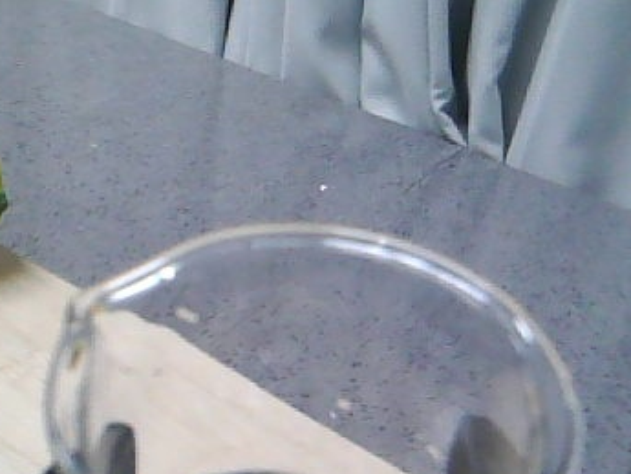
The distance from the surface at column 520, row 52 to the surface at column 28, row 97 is 304 millimeters.
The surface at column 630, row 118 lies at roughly 562 millimeters from the camera.
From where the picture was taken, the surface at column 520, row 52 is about 564 millimeters away.
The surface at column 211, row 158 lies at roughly 515 millimeters from the camera.
